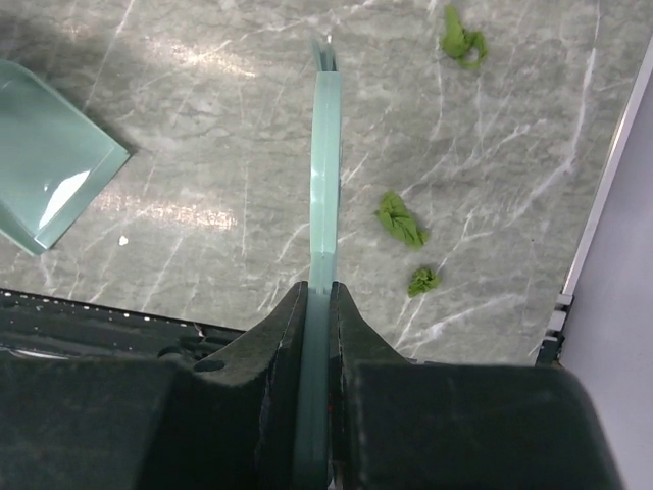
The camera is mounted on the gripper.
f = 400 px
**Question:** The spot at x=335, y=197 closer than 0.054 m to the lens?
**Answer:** no

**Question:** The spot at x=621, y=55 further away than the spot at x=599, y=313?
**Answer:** no

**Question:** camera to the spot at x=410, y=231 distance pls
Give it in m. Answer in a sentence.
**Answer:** The camera is 0.372 m from the spot at x=410, y=231.

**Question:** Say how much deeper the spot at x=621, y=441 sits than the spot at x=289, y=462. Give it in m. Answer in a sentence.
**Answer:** Depth difference is 0.274 m.

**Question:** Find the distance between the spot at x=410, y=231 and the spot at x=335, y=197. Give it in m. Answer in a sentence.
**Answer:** My estimate is 0.248 m.

